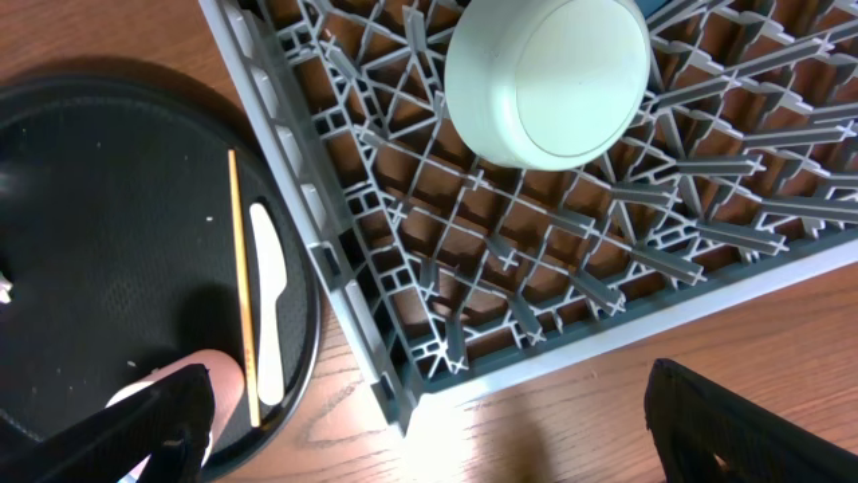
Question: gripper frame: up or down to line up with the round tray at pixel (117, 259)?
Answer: down

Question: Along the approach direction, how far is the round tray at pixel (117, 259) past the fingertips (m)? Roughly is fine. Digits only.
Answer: 0.25

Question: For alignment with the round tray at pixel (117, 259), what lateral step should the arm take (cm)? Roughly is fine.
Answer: left: 26

